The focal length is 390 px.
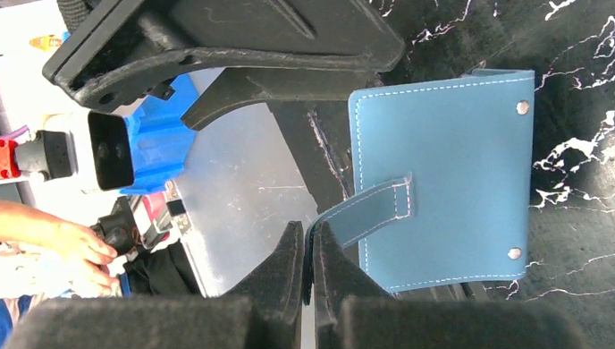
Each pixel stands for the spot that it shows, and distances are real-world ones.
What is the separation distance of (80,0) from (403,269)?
201mm

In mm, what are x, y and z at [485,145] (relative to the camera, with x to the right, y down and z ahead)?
(83, -13, 177)

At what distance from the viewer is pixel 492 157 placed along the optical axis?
0.179 metres

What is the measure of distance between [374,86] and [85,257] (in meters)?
0.734

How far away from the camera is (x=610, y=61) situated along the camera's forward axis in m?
0.206

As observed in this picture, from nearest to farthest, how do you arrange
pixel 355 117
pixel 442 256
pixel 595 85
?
pixel 355 117 < pixel 442 256 < pixel 595 85

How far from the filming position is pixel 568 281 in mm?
248

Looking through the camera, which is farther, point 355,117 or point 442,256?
point 442,256

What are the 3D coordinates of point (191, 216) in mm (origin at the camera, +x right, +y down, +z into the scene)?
(-218, 79, 736)

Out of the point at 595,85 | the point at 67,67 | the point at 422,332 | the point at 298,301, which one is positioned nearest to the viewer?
the point at 422,332

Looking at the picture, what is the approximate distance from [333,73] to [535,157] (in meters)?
0.141

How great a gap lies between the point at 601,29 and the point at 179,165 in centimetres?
62.5

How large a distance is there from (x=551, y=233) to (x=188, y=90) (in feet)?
1.652

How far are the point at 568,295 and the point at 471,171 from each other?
14.4 cm

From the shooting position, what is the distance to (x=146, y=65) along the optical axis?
13.7cm

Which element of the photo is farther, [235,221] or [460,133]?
[235,221]

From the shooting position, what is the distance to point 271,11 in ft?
0.475

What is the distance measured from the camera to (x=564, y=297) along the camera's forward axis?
253mm

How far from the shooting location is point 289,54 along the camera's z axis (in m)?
0.146

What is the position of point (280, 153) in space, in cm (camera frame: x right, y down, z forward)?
(-3.2, -2.5, 46.3)

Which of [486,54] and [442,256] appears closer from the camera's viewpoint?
[442,256]

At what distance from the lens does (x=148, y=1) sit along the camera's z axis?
132 mm

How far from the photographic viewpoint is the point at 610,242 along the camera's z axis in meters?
0.226
